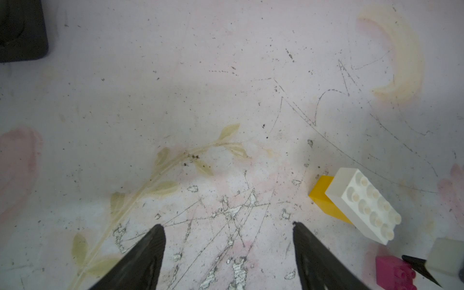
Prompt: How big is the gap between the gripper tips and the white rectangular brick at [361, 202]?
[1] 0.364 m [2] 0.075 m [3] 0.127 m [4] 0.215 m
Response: 3

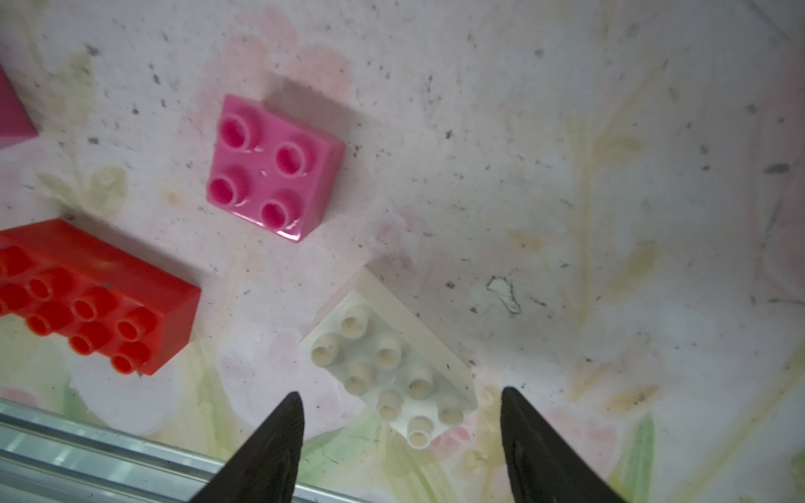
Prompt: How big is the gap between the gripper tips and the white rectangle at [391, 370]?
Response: 0.011 m

